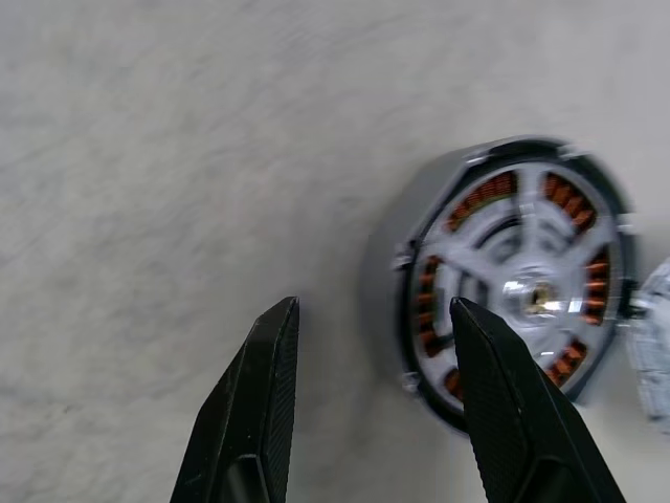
1. I'd like the distance from the camera to the spoked rotor @ <534, 297>.
About 0.103 meters from the camera.
2. Tell me how far into the scene point <363, 136> sits, measured from the camera.
0.109 meters.
3. depth from camera for point <129, 198>
The depth is 0.091 meters.
4. depth of point <254, 255>
It's roughly 0.101 meters from the lens.
5. Measure how far the spoked rotor @ <534, 297> and point <126, 50> are from each other.
Best guess: 0.112 meters.
6. how far is point <129, 198> from point <314, 166> in real life
About 0.044 meters.
